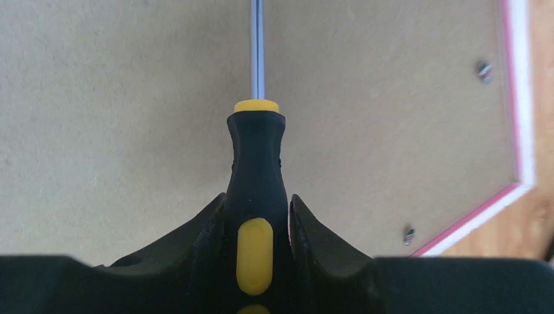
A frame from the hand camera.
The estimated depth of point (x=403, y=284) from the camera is 3.2 cm.
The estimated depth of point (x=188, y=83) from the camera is 16.4 cm.
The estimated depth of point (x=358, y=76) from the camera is 19.4 cm.
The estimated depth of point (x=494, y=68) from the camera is 22.8 cm.
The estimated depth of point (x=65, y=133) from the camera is 15.3 cm.
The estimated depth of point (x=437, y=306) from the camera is 3.1 cm.
